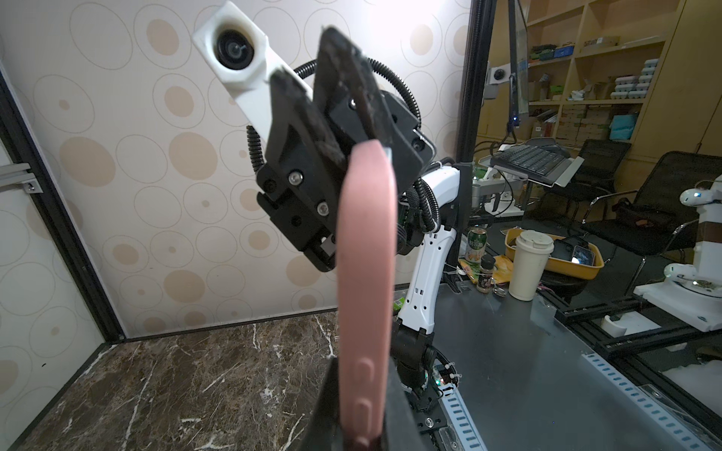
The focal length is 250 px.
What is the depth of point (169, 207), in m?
0.640
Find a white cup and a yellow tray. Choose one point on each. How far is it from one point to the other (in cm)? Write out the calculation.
White cup: pixel (535, 243), depth ≈ 70.0 cm
Yellow tray: pixel (583, 271), depth ≈ 101.6 cm
Difference across the image ≈ 43.5 cm
Depth difference = 101.6 − 70.0 = 31.6 cm
Distance = √(difference across the image² + depth difference²) = √(43.5² + 31.6²) = 53.8 cm
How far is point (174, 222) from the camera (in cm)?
65.5
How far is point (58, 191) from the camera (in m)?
0.583
